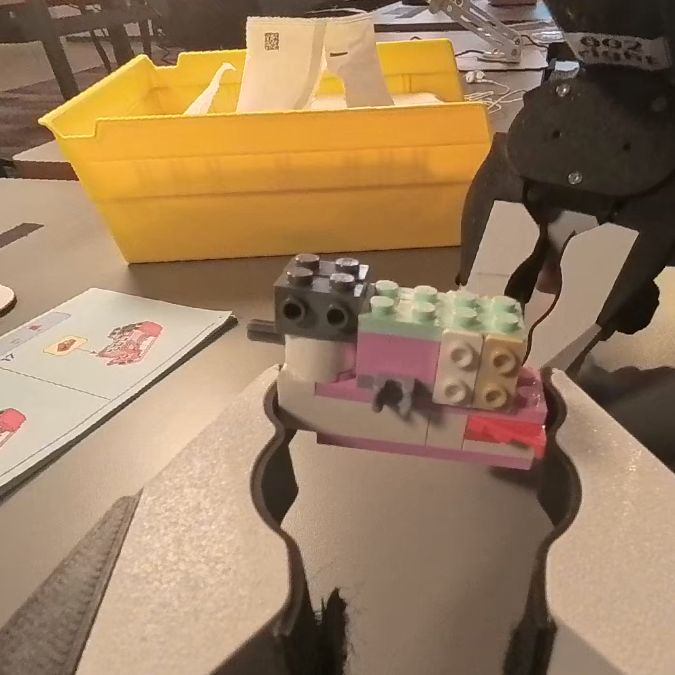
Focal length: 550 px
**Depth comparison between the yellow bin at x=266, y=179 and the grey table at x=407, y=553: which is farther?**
yellow bin

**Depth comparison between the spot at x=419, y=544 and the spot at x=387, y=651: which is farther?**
spot at x=419, y=544

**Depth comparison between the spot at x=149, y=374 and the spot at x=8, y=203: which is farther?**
spot at x=8, y=203

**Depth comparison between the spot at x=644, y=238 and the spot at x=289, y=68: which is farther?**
spot at x=289, y=68

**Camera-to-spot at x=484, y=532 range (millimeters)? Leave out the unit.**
199

